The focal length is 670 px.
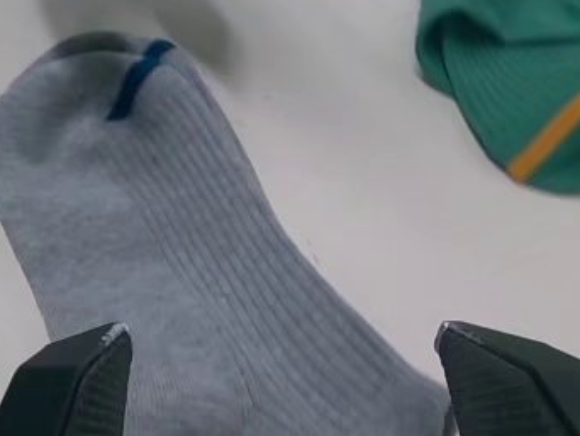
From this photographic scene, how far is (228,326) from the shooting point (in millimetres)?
174

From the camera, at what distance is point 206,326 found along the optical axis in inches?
6.82

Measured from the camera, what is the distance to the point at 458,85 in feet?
0.831

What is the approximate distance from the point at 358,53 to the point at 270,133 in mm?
59

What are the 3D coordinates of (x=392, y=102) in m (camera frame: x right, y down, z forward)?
(0.038, -0.043, 0.260)

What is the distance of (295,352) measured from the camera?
16.8 centimetres

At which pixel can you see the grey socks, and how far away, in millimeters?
(199, 380), 156 millimeters

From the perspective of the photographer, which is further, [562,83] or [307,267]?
[562,83]

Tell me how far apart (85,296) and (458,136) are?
0.144 meters

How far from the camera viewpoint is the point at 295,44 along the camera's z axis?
0.281m

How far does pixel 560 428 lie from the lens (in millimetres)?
70

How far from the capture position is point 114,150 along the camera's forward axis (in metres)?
0.220

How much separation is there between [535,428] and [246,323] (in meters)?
0.108

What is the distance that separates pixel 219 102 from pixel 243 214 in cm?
7.0

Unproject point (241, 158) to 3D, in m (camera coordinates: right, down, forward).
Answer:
(-0.016, -0.019, 0.217)

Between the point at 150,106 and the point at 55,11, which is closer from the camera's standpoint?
the point at 150,106

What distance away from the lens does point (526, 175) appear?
0.228 m

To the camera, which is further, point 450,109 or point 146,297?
point 450,109
